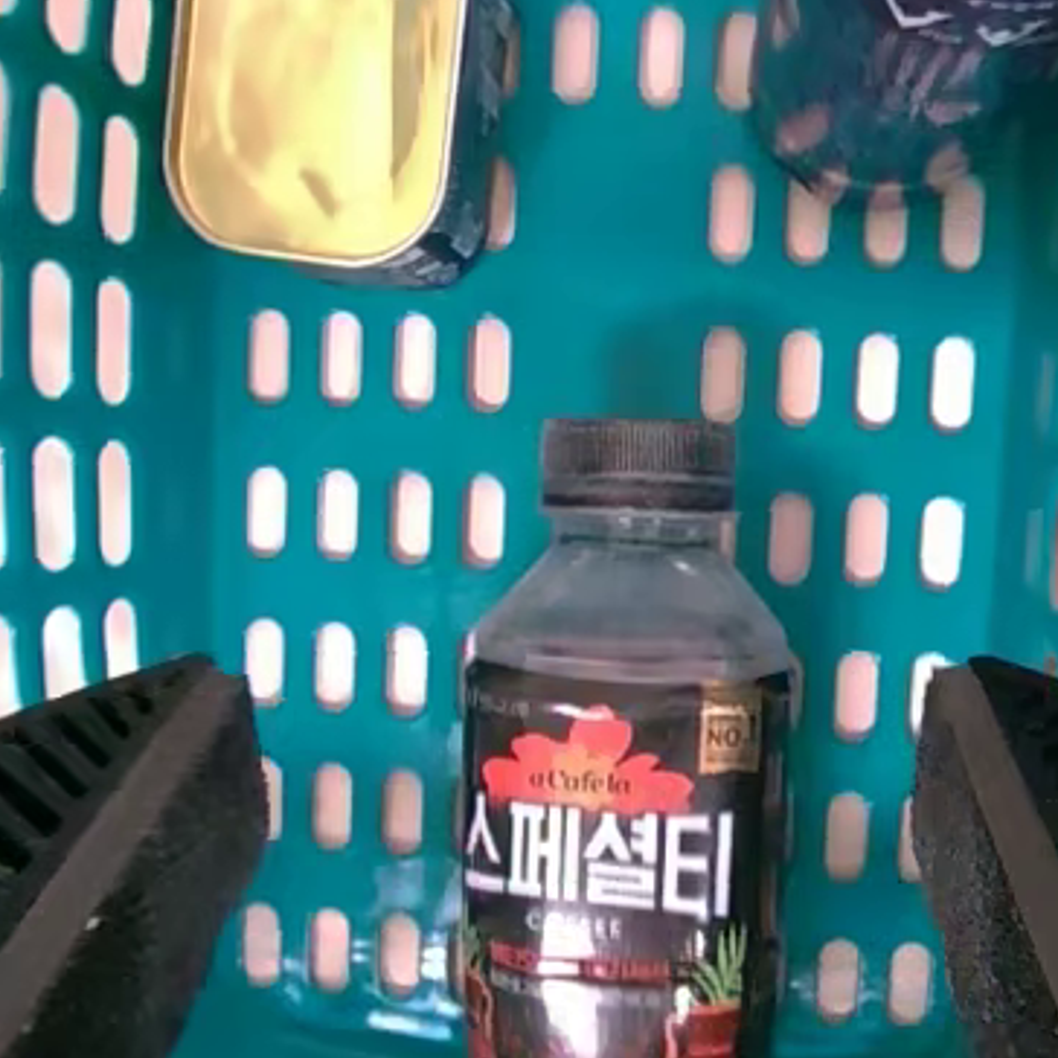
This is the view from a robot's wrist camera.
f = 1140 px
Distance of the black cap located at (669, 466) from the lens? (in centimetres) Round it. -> 22
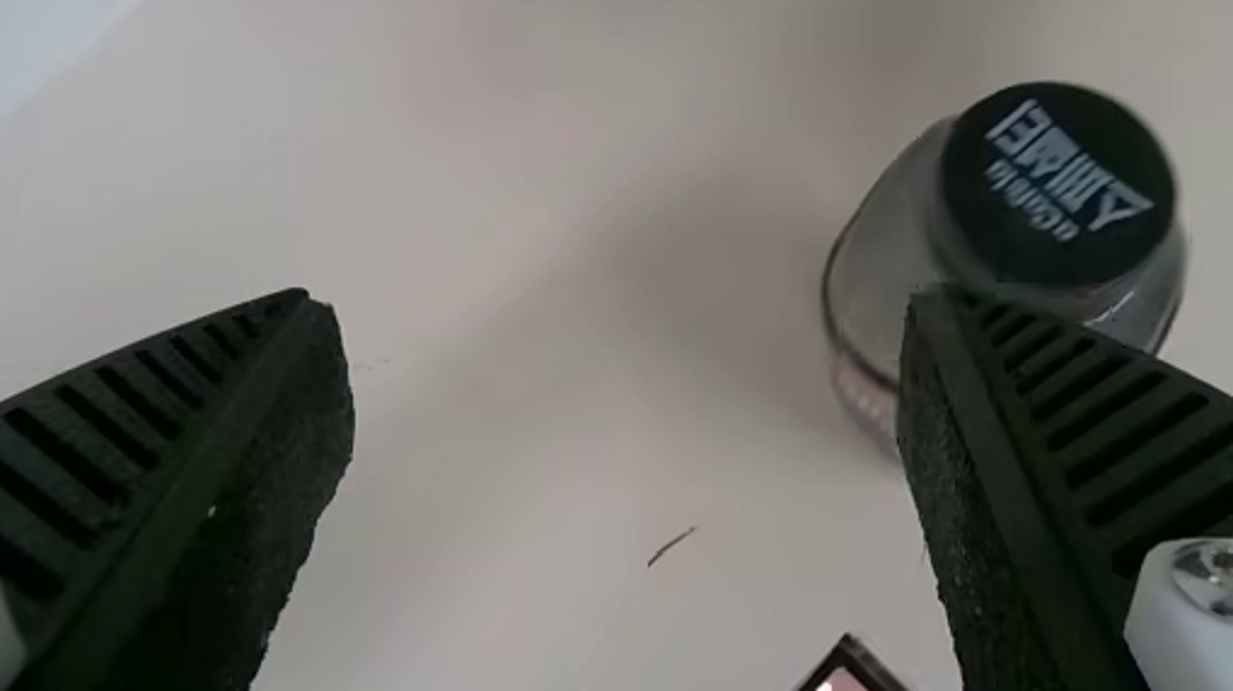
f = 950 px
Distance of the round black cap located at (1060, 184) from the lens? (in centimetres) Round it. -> 15
